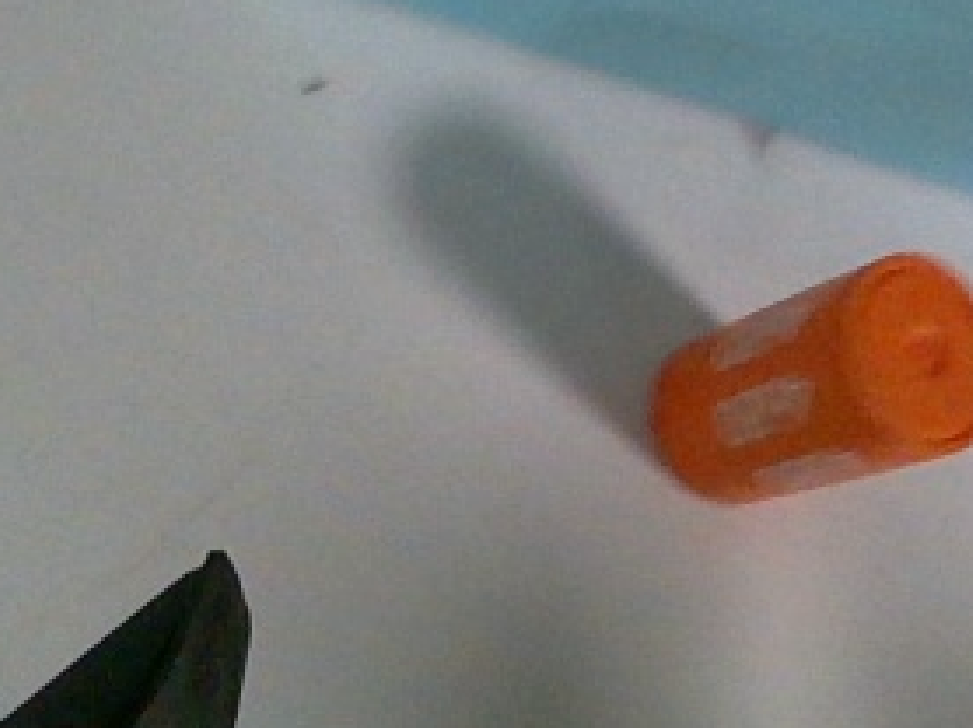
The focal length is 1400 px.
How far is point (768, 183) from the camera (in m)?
0.398
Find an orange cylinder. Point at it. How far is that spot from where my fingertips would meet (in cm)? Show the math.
Where the fingertips would meet: at (782, 581), depth: about 10.2 cm
Orange cylinder: at (866, 372), depth: about 29.0 cm
Forward = object depth - fingertip depth = 29.0 - 10.2 = 18.8 cm
Right of the fingertips: about 3.4 cm
Down from the fingertips: about -0.4 cm
Straight-line distance = sqrt(forward^2 + right^2 + down^2) = sqrt(18.8^2 + 3.4^2 + (-0.4)^2) = 19.1 cm
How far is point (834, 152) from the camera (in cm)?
40.8
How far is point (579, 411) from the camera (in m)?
0.344
